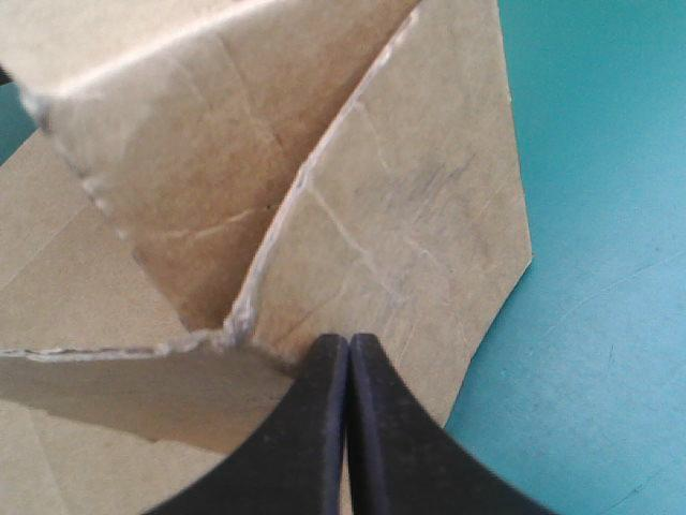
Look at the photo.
camera range to the spot at (356, 437) ... 94 mm
viewer distance to the spot at (31, 453) ... 324 mm
lens-to-spot at (476, 393) distance ... 256 mm
